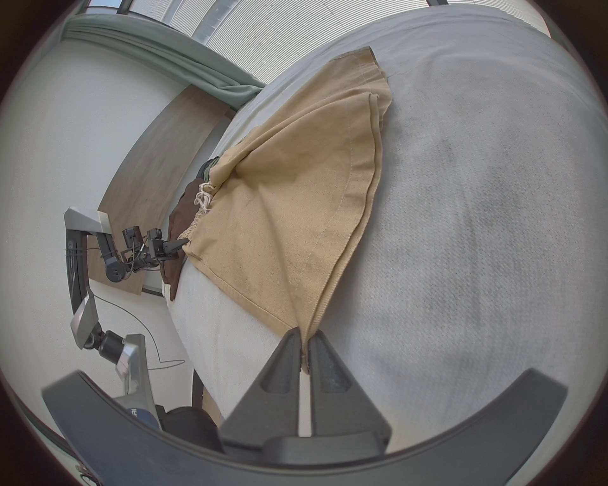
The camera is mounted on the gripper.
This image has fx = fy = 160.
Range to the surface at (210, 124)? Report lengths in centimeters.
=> around 94.0 centimeters
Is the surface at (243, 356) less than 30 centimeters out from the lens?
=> yes
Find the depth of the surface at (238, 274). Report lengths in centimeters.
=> around 17.5 centimeters
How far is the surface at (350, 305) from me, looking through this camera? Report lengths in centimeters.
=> around 9.4 centimeters
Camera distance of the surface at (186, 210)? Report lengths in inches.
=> around 18.2 inches
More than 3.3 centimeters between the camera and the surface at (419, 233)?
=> yes
